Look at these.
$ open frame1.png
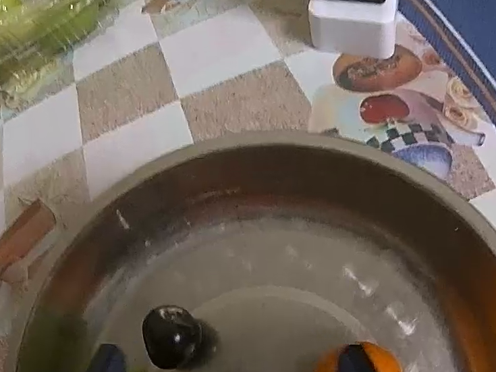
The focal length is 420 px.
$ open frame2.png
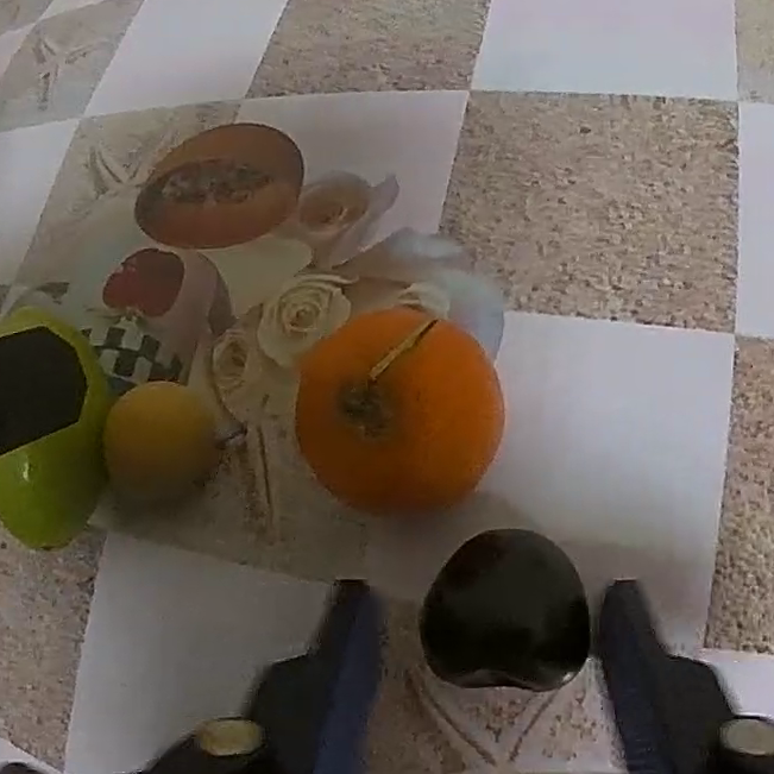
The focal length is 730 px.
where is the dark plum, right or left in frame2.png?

right

